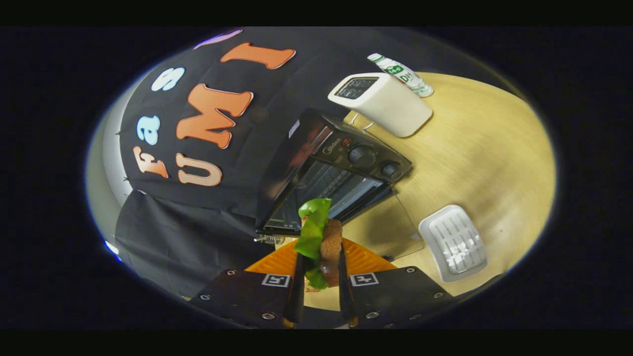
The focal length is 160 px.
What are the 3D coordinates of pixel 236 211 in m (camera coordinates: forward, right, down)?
(1.138, -0.661, 0.247)

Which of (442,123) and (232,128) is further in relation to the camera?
(232,128)

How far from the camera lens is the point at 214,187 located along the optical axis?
91.2 cm

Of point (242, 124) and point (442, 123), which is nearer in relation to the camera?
point (442, 123)

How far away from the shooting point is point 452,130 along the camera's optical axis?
0.172 metres

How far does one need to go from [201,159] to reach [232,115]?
35.9cm

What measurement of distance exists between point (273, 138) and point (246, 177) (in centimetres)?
33.9

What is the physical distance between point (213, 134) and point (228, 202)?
628 mm

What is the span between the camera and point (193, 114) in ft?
1.653

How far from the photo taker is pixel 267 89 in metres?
0.536

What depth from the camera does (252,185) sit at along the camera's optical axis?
3.163 feet

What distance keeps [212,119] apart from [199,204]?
81.8cm

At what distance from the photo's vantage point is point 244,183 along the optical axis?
94.0 cm

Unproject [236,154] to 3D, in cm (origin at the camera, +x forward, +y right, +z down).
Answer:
(75.9, -44.5, -18.2)

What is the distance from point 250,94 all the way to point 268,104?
0.101m

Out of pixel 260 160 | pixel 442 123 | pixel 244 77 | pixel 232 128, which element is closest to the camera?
pixel 442 123

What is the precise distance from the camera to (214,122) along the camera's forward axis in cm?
58.2

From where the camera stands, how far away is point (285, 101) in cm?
59.8

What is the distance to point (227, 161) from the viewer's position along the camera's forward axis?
2.560 feet

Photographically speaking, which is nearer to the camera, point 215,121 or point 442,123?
point 442,123

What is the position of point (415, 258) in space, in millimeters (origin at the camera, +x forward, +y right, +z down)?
(181, 137, 122)

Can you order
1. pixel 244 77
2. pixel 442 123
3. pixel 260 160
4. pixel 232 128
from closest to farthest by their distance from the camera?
1. pixel 442 123
2. pixel 244 77
3. pixel 232 128
4. pixel 260 160

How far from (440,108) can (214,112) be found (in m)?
0.805
